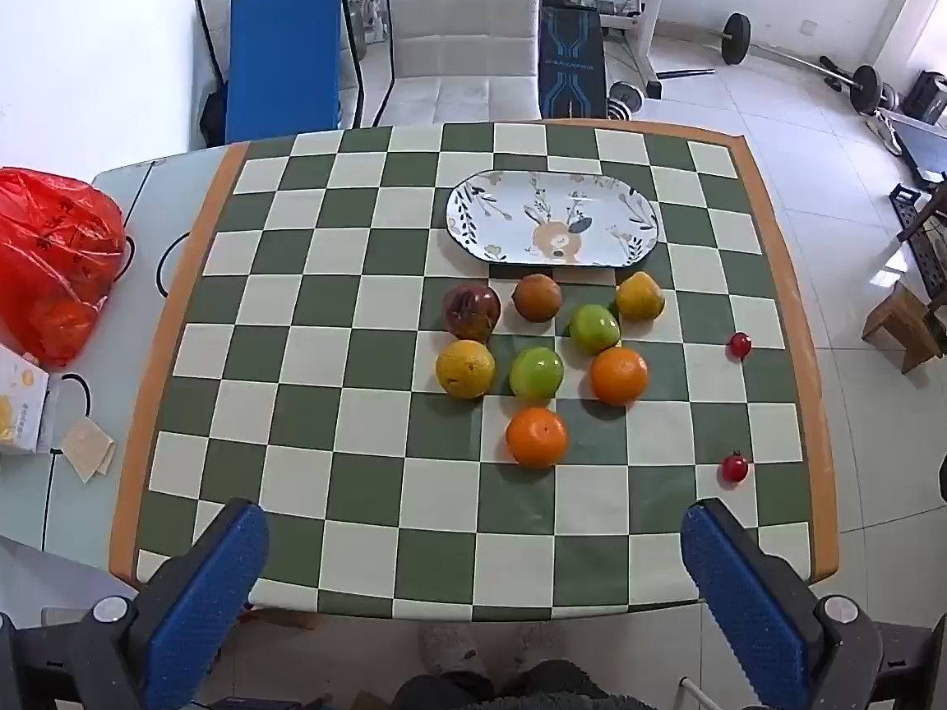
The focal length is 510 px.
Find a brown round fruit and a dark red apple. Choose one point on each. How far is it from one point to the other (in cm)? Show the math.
Brown round fruit: at (537, 297), depth ≈ 55.4 cm
Dark red apple: at (469, 309), depth ≈ 53.6 cm
Gap in the image plane ≈ 7.6 cm
Depth gap = 55.4 − 53.6 = 1.8 cm
Straight-line distance = √(gap in the image plane² + depth gap²) = √(7.6² + 1.8²) = 7.8 cm
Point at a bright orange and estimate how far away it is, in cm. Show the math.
Position in the image: (619, 375)
Edge pixels: (603, 402), (632, 350)
Span in pixels = √((632 − 603)² + (402 − 350)²) = 60 px
True span ≈ 6.5 cm
Depth = focal length × true span ÷ span in pixels = 510 × 6.5 ÷ 60 = 55.2 cm
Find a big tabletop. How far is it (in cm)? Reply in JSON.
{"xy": [320, 454], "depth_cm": 53.1}
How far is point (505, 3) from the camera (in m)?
1.068
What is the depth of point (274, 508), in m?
0.507
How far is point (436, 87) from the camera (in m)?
1.246
